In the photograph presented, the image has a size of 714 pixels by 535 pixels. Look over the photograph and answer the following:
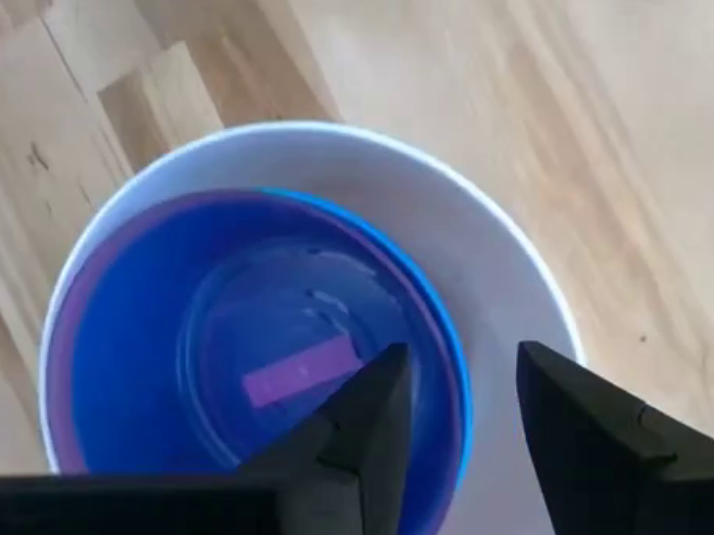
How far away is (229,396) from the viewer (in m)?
0.183

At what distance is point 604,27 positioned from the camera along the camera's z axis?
16.4 cm

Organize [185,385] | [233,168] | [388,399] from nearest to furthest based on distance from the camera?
[388,399] < [233,168] < [185,385]

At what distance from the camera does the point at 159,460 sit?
0.174 m

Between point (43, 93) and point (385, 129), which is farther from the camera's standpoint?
point (43, 93)

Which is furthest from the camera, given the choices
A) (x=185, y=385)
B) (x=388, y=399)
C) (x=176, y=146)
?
(x=176, y=146)

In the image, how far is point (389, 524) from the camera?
3.05 inches

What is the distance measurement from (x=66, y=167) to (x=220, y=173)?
4.47 inches

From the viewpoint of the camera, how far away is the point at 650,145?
0.532ft

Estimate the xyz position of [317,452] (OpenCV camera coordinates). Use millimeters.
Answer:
(-5, 22, 62)

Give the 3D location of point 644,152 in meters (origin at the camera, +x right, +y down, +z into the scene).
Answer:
(0.097, -0.039, 0.163)

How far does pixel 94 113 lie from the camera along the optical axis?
0.734 feet

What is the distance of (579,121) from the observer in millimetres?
169

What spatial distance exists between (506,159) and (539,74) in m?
0.031

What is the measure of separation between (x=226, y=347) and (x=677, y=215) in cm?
16.0

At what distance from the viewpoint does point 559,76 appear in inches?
6.69

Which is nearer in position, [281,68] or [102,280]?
[102,280]

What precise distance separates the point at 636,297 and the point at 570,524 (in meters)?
0.115

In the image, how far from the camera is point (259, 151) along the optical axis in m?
0.144

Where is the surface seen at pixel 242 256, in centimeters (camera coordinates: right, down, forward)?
(-3.6, -0.3, 16.9)

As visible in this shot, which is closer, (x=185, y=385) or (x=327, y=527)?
(x=327, y=527)

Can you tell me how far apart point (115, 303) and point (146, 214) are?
31mm

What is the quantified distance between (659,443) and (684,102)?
14.5 cm
